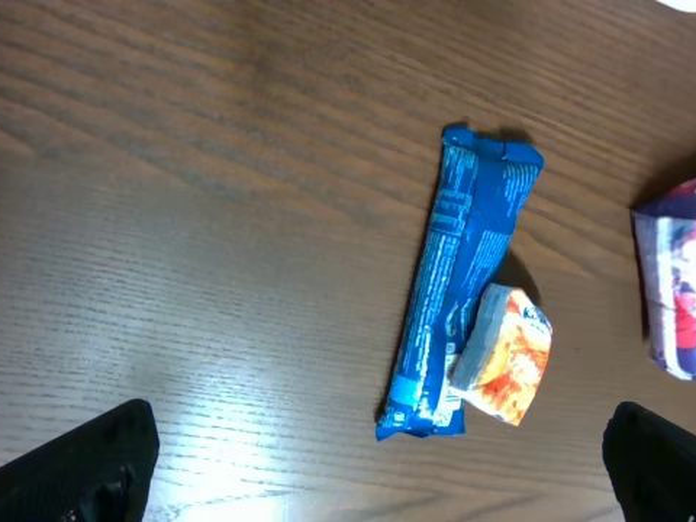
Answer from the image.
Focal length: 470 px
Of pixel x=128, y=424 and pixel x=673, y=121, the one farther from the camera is pixel x=673, y=121.
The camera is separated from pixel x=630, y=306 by 339 mm.
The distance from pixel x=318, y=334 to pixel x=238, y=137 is 124 mm.
